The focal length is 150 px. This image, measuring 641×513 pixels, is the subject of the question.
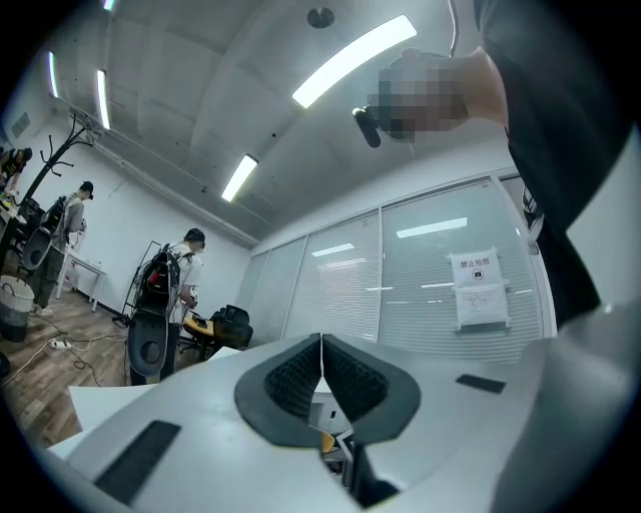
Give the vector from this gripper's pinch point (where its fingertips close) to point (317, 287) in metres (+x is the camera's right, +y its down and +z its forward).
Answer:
(-0.040, 0.299, 1.598)

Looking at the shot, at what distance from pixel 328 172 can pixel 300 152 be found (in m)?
0.607

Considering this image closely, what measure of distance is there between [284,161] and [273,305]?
2.563 m

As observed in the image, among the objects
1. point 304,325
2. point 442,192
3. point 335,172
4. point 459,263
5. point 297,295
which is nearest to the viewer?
point 459,263

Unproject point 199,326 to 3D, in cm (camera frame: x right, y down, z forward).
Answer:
(-182.4, 105.4, 180.2)

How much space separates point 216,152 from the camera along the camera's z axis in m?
2.472

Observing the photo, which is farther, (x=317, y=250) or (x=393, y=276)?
(x=317, y=250)

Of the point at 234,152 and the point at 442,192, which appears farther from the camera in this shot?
the point at 234,152

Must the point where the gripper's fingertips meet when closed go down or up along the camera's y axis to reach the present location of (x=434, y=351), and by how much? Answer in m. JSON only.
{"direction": "down", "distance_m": 0.563}

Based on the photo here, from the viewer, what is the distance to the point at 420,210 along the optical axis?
1.206m

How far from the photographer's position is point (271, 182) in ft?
9.979

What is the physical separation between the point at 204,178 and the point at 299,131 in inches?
114.07

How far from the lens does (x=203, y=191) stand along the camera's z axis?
8.109 feet

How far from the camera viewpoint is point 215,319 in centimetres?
159.9

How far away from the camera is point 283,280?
225.8 centimetres

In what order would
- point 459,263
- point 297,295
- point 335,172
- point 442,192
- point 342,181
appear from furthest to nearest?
point 335,172
point 342,181
point 297,295
point 442,192
point 459,263

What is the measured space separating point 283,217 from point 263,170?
1.096 m

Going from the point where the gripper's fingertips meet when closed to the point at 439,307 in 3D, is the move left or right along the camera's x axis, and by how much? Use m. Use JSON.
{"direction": "right", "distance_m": 0.794}

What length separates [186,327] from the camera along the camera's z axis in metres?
2.129

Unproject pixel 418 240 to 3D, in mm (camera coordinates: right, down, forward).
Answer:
(807, -129, 1125)

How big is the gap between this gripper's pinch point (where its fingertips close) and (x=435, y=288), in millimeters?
1145

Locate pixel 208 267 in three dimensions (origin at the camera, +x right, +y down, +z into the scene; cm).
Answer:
(-265.8, 25.2, 311.0)

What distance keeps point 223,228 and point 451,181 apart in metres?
4.320

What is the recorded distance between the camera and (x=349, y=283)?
1.439 meters

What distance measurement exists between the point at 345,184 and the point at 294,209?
1.240m

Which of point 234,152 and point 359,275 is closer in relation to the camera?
point 359,275

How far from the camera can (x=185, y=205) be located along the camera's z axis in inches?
103.56
